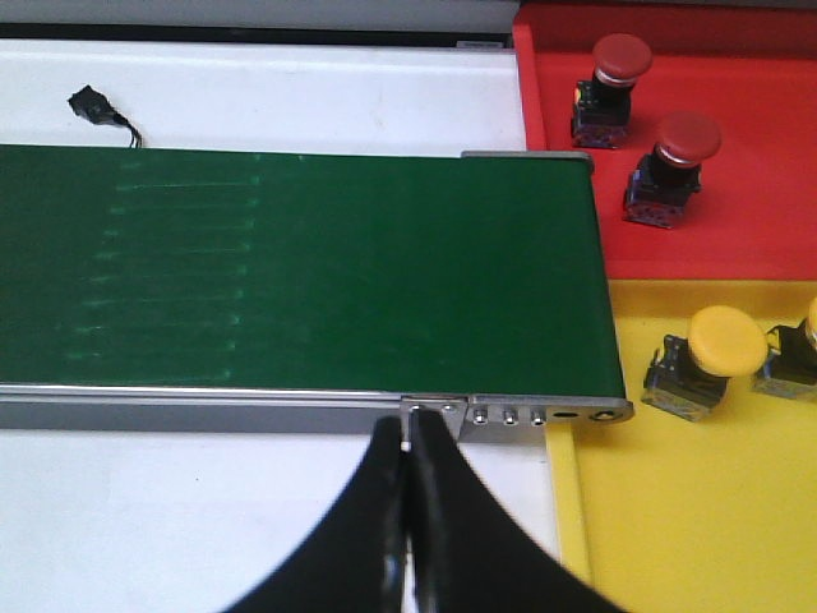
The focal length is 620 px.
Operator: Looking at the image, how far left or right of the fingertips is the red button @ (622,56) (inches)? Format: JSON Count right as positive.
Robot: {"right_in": 5.4}
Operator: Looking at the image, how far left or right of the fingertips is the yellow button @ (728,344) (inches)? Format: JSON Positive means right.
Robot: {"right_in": 6.0}
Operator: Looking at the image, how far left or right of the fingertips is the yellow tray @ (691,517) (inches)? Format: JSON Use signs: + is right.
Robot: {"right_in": 5.9}
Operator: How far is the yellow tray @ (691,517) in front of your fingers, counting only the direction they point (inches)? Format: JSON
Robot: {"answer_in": 6.7}
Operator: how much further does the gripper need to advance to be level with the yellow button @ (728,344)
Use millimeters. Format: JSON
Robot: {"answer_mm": 173}
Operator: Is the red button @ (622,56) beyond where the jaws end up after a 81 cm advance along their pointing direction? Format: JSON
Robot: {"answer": false}
